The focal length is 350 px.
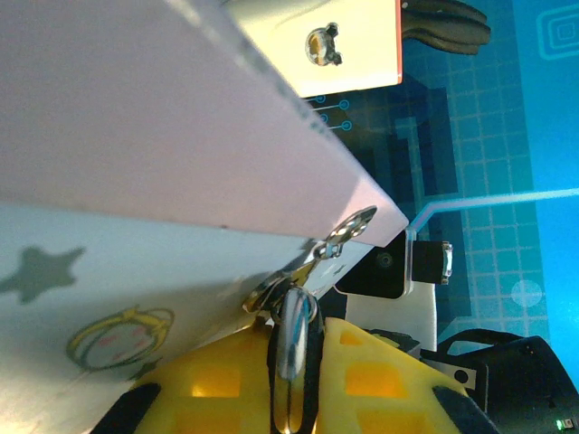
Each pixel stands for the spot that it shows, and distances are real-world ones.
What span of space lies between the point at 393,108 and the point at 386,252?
1.539ft

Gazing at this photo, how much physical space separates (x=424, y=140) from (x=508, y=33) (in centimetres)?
21.0

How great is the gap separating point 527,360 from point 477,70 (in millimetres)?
513

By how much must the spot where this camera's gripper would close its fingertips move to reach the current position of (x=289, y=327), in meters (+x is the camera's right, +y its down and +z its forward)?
(-0.001, -0.011, -0.019)

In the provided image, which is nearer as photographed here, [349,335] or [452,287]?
[349,335]

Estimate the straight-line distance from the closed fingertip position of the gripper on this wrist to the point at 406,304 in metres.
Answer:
0.124

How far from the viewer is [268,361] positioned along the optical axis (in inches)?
2.90

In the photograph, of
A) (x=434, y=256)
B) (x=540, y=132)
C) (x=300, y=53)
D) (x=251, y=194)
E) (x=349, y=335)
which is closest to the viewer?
(x=251, y=194)

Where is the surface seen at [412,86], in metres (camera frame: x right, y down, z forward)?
(0.208, -0.219, 0.589)

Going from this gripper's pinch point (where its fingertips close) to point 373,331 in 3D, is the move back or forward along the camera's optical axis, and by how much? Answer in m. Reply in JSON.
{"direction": "forward", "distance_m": 0.085}

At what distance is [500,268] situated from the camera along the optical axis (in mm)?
562

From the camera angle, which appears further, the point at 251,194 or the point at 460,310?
the point at 460,310

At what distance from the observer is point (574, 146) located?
1.760 ft

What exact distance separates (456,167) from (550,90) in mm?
179

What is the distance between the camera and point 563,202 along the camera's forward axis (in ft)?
1.774

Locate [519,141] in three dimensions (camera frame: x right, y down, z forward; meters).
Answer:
(0.366, -0.119, 0.553)

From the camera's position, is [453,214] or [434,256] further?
[453,214]

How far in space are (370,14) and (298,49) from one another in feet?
0.280

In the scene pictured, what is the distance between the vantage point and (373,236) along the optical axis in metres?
0.132

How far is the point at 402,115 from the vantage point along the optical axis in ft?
1.944

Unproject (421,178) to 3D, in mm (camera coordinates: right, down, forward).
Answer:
(220, -63, 587)

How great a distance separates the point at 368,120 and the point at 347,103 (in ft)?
0.156

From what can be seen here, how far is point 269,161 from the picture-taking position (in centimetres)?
5.3

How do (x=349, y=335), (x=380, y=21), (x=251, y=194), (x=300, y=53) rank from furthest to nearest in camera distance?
1. (x=300, y=53)
2. (x=380, y=21)
3. (x=349, y=335)
4. (x=251, y=194)

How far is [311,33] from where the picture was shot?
39.4 centimetres

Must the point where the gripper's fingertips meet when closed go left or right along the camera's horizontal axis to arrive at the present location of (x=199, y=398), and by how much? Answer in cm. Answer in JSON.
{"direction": "left", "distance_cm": 1.6}

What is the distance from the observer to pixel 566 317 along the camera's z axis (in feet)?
1.779
